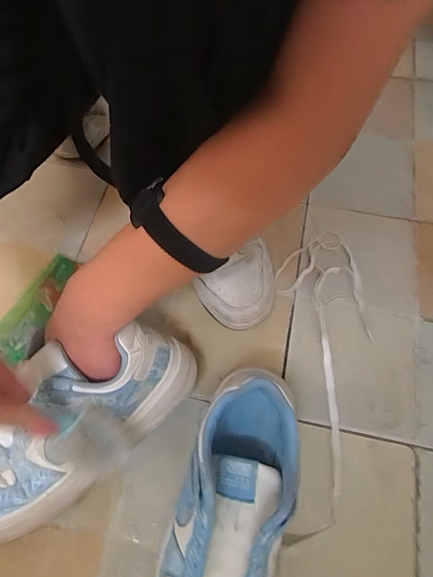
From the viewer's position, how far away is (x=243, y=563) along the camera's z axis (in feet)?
1.031

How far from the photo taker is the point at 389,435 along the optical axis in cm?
41.7

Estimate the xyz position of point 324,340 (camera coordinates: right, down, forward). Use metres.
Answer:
(0.130, 0.063, 0.451)

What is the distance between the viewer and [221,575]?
0.313m

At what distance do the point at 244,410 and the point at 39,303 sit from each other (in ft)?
0.953

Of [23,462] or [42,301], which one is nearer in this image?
[23,462]

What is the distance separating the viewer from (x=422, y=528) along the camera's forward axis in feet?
1.270

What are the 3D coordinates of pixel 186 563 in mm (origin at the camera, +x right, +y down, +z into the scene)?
(-25, 234, 317)

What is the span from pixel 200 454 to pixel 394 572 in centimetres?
24.1

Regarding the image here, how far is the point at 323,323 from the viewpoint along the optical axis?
0.460m

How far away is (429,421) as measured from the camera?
42.6 centimetres

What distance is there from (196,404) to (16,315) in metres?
0.246

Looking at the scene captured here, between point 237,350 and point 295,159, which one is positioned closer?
point 295,159

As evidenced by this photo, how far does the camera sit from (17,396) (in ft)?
0.938

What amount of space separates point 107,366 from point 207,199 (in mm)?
191

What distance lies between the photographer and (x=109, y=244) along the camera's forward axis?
0.998 ft

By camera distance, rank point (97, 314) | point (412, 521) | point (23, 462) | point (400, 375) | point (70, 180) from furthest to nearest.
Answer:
point (70, 180) → point (400, 375) → point (412, 521) → point (23, 462) → point (97, 314)

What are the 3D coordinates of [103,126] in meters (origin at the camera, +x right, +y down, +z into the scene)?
(-0.174, -0.251, 0.575)

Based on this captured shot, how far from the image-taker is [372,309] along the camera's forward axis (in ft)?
1.550

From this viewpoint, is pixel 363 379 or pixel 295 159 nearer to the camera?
pixel 295 159

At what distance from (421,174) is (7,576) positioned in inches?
28.40

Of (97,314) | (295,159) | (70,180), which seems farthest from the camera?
(70,180)

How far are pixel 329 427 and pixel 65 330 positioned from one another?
0.983 ft
